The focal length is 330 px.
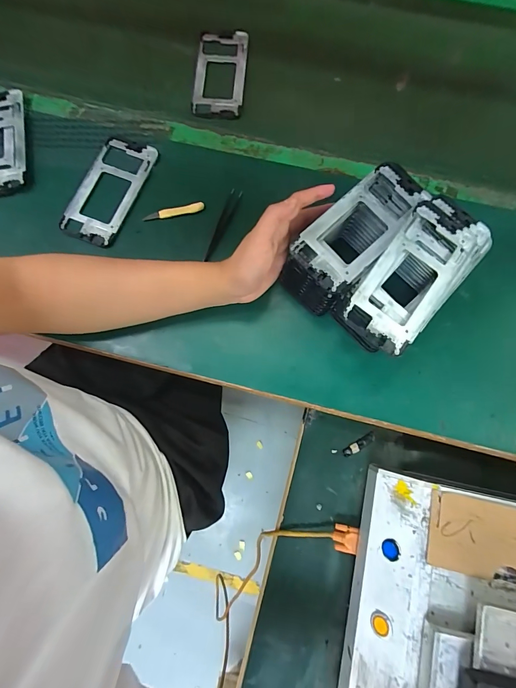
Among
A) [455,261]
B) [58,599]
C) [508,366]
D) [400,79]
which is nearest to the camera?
[58,599]

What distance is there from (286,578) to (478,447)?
32.8cm

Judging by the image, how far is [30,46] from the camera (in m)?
0.549

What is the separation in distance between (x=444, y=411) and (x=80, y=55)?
2.478ft

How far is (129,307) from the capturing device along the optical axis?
37.1 centimetres

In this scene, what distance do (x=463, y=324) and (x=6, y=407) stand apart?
479 millimetres

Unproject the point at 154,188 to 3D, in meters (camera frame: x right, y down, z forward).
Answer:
(-0.140, -0.210, 0.444)

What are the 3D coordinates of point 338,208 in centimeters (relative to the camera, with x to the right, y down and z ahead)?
(8.9, -15.0, 36.5)

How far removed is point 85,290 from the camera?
35.7 centimetres

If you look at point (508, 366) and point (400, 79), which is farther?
point (400, 79)

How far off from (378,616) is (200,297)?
418mm

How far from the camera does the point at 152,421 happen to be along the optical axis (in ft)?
1.719

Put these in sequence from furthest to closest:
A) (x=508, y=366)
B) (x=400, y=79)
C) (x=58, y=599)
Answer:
1. (x=400, y=79)
2. (x=508, y=366)
3. (x=58, y=599)

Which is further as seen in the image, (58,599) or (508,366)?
(508,366)

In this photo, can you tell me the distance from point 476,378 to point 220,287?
0.319 metres

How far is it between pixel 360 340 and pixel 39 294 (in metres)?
0.361

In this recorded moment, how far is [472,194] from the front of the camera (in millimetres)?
435

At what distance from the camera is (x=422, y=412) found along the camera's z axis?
1.238 feet

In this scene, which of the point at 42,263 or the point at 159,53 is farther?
the point at 159,53

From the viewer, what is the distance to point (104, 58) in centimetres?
52.3

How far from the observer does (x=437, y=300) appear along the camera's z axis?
0.338 m

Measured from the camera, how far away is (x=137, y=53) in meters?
0.516

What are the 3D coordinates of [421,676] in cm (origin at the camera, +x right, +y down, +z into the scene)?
(17.1, 34.6, 34.3)
